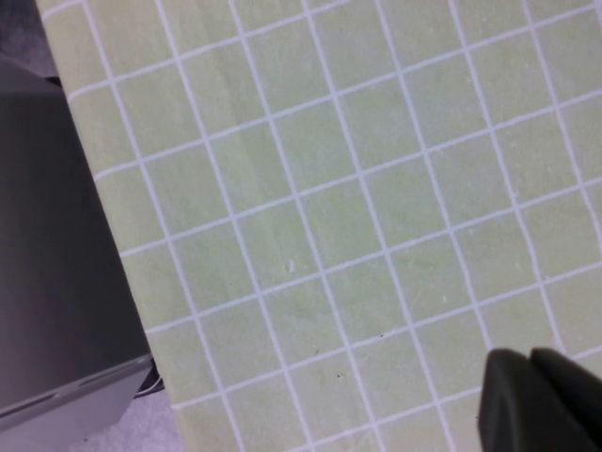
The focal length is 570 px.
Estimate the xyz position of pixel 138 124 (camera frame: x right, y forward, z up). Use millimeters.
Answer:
(-93, 331, 66)

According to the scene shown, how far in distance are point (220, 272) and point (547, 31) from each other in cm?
23.6

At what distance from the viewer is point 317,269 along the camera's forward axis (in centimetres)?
33.7

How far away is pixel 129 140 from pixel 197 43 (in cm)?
6.8

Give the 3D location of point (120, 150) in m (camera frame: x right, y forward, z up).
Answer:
(-0.103, 0.332, 0.051)

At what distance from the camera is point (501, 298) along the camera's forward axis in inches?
13.39

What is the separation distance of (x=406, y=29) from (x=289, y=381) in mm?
217

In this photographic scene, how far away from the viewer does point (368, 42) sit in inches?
13.05

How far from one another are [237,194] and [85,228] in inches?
19.58

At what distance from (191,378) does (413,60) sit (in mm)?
227

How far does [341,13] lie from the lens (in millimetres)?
330

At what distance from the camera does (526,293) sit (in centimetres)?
34.0

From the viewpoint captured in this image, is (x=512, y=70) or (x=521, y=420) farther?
(x=512, y=70)

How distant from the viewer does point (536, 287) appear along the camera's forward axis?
340mm

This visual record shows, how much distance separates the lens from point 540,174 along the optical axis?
0.34 m

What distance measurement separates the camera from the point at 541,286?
340 mm

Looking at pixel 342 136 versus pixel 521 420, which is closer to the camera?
pixel 521 420

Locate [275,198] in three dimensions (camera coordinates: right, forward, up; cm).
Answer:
(-1.4, 33.5, 2.4)

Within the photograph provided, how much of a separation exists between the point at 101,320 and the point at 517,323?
542 mm

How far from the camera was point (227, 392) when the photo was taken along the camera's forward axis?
0.34m
